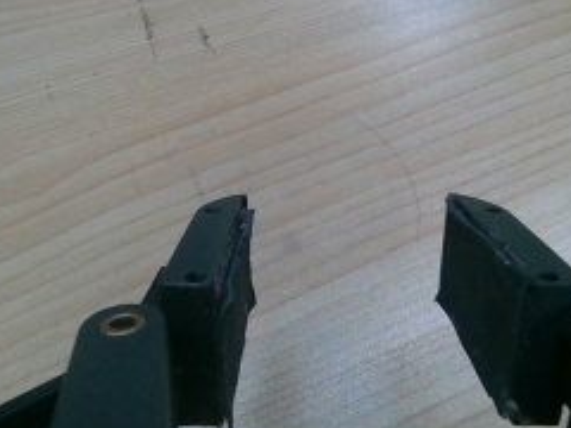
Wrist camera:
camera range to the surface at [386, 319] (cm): 14.1
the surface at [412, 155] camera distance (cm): 17.0
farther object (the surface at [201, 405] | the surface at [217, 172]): surface at [217, 172]
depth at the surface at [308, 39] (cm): 20.3
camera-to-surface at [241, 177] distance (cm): 17.1
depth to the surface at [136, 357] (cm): 6.4
